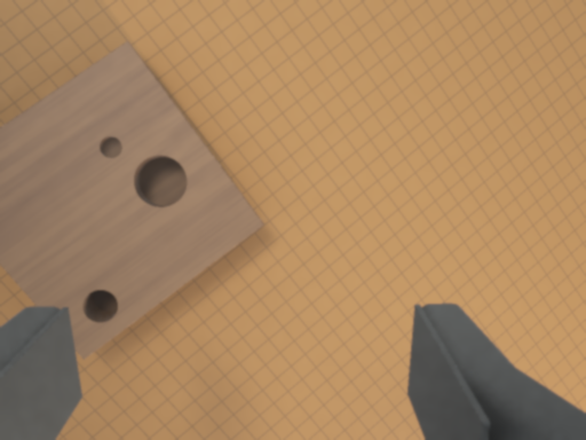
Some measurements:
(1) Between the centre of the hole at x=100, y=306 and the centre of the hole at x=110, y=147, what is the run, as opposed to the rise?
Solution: approx. 2.6 inches
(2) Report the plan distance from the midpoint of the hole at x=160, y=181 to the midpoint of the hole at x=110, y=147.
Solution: approx. 0.9 inches
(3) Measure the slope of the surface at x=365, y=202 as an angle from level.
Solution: approx. 0 deg
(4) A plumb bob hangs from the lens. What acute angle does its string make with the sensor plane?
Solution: approx. 79 deg
